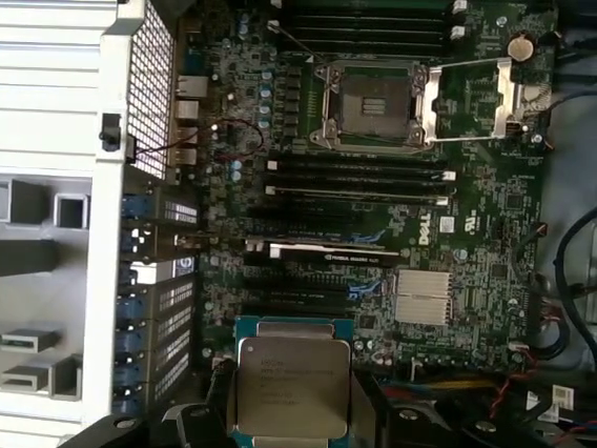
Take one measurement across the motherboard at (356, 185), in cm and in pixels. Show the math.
Actual size ≈ 30.2 cm
Edges: (184, 185), (542, 185)
Apparent size = 542 - 184 = 358 px
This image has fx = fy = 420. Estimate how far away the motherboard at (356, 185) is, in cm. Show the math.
Depth = focal length · actual size / apparent size = 420 · 30.2 / 358 = 35.4 cm
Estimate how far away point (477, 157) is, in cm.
34.6
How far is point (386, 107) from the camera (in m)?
0.346
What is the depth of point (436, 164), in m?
0.343
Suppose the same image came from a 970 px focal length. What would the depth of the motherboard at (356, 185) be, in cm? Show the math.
Depth = focal length · actual size / apparent size = 970 · 30.2 / 358 = 81.8 cm
